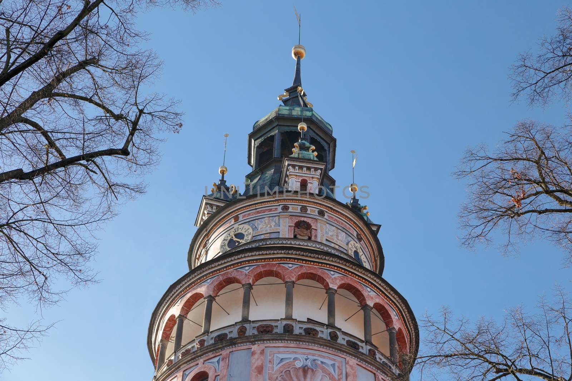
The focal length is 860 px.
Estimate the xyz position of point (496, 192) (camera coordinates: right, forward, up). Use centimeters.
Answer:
(316, 1284, -3)

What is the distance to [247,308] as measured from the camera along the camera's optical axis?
90.8 ft

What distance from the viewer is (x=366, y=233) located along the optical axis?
33.9 m

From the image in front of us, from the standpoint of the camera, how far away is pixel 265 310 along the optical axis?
28.5 metres

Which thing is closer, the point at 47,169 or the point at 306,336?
the point at 47,169

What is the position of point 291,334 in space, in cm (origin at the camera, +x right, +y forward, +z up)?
(18, 2627, -442)

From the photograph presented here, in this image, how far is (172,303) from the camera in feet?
98.2

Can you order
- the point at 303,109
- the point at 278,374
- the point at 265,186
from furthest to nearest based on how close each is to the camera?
the point at 303,109
the point at 265,186
the point at 278,374

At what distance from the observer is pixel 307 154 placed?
35.3m

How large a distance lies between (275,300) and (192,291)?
2.94 meters

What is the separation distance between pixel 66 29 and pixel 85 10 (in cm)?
59

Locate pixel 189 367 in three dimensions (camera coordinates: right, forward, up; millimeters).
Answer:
(-3019, 26766, -5525)

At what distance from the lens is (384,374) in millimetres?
26875

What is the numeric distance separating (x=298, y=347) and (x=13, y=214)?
1539 centimetres

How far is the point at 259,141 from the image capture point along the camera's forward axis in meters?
41.0

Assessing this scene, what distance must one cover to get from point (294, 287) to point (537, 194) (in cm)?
1736

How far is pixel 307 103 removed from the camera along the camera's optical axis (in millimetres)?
44062

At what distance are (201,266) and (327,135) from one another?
1365cm

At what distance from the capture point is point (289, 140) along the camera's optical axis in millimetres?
40750

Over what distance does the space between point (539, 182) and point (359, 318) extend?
57.1 feet

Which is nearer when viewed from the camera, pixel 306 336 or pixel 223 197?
pixel 306 336

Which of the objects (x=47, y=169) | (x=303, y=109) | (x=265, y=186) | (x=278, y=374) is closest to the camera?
(x=47, y=169)

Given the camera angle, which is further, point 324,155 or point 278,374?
point 324,155
